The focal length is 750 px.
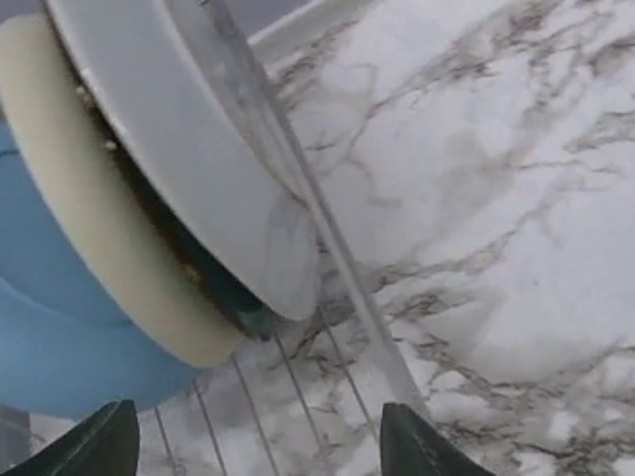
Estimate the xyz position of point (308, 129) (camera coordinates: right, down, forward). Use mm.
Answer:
(-6, -70, 500)

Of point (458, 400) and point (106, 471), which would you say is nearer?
point (106, 471)

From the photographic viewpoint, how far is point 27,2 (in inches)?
19.80

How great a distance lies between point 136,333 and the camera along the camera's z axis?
372mm

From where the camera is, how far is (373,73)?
19.37 inches

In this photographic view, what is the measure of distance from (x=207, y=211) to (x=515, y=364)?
0.184 m

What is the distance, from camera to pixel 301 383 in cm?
42.7

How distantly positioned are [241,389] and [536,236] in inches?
7.48

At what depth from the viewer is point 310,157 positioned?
48.9cm

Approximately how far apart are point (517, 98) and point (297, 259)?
0.181 meters

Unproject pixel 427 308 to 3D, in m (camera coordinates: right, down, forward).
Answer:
(0.060, 0.039, 0.409)

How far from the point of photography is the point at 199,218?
0.275 metres

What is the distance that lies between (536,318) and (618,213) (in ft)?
0.215

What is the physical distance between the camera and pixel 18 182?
1.296 feet

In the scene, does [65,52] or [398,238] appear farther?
[398,238]

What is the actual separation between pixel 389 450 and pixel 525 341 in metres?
0.258

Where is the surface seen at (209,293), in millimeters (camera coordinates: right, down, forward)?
(-45, 23, 308)

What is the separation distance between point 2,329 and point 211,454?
15.9cm

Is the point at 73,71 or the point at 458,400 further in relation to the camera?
the point at 458,400

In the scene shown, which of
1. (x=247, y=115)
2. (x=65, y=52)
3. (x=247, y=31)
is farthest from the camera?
(x=247, y=31)

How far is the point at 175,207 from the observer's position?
27.0 cm

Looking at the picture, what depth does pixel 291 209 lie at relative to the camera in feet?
1.081

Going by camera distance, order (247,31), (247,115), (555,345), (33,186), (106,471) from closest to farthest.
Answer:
(106,471)
(247,115)
(555,345)
(33,186)
(247,31)
